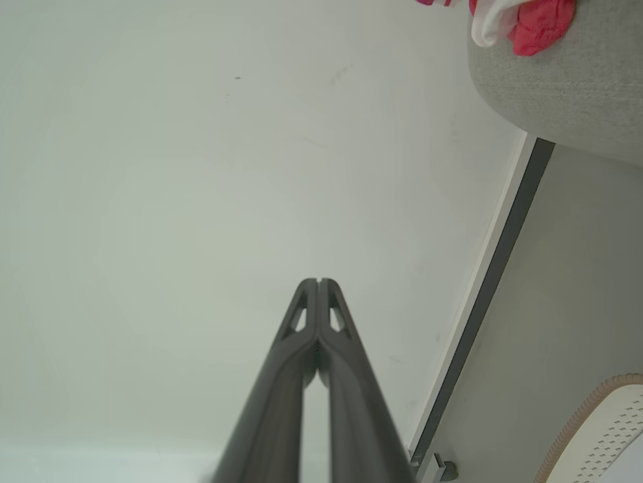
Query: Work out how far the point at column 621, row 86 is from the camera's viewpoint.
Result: Around 18.1 cm.
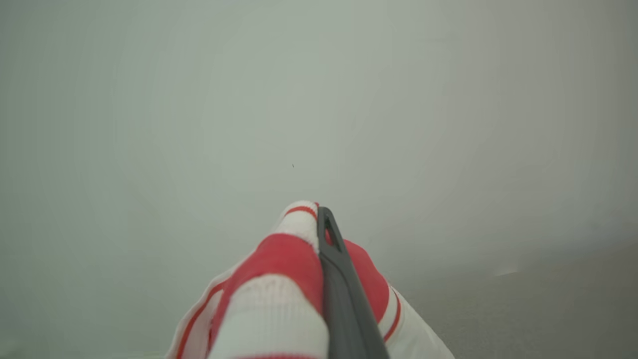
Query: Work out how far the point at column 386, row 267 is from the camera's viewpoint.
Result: Around 68.6 cm.
